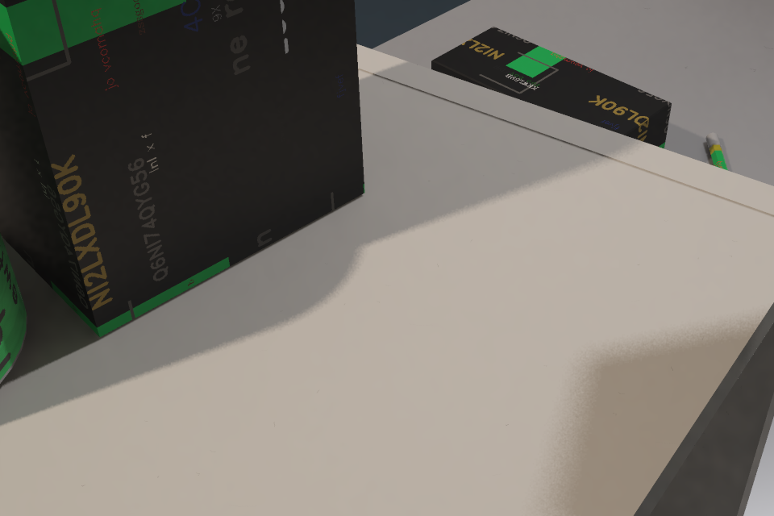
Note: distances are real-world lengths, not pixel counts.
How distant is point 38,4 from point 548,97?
0.45 metres

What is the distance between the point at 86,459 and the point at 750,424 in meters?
0.23

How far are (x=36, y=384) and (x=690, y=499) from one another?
253 millimetres

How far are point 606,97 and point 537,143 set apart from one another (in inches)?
12.14

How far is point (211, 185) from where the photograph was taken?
28.9cm

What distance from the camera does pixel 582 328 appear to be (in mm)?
286

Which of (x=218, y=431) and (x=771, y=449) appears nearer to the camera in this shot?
(x=218, y=431)

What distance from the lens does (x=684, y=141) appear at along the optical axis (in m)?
0.71

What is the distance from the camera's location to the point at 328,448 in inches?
10.16

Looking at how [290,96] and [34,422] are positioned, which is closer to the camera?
[34,422]

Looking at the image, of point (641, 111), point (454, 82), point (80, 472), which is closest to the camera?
point (80, 472)

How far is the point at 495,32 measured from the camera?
2.322 feet

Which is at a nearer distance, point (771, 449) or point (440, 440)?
point (440, 440)

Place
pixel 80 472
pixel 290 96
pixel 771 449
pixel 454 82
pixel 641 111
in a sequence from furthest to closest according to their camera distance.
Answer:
pixel 641 111
pixel 771 449
pixel 454 82
pixel 290 96
pixel 80 472

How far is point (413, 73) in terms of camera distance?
387mm

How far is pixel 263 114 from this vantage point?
289mm

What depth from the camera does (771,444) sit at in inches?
20.30

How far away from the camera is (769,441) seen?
51.7cm

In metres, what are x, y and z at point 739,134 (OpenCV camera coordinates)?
(0.233, -0.082, 0.713)

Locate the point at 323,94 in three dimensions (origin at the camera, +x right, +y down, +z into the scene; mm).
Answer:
(-18, -45, 301)

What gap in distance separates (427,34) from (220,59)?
57.5 cm

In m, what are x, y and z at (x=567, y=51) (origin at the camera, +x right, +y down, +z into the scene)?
(0.134, -0.153, 0.802)
